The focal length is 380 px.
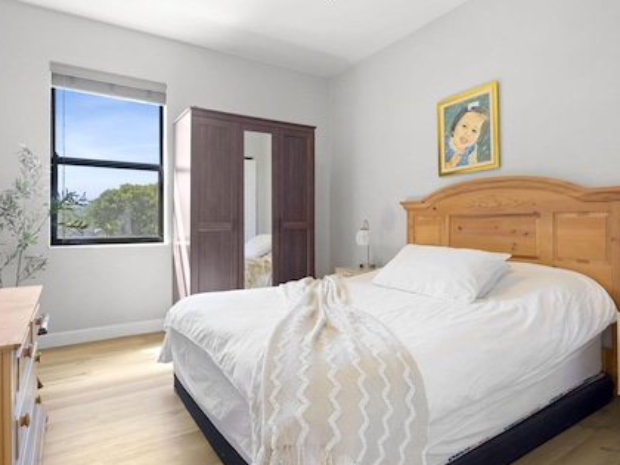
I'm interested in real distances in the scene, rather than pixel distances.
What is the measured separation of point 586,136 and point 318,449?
2.49 m

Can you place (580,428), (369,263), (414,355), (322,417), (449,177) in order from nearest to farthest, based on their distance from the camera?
(322,417), (414,355), (580,428), (449,177), (369,263)

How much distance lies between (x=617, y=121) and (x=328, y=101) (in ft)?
10.1

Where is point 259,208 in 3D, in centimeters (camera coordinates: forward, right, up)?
(367, -49, 24)

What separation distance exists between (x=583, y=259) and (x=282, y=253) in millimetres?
2459

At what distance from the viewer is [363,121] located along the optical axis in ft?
13.6

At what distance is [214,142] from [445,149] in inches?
80.3

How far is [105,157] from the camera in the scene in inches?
140

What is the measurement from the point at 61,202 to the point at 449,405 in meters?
3.43

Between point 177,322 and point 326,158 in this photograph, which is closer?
point 177,322

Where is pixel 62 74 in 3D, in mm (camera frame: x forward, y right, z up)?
(3249, -2144, 1377)

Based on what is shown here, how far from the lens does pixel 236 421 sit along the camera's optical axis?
156 cm

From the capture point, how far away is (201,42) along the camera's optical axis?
3.70m

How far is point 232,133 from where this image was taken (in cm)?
349

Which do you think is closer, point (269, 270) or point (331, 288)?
point (331, 288)

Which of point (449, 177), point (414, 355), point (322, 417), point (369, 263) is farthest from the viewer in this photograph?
point (369, 263)

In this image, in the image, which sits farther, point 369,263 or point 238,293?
point 369,263

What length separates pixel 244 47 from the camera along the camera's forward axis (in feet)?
12.5

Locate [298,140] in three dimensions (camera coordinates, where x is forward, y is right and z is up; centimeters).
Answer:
(388, -11, 95)

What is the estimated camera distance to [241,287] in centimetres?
359

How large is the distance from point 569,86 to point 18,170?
417 cm

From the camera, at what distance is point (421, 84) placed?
3.46 meters

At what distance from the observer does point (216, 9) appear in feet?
10.2
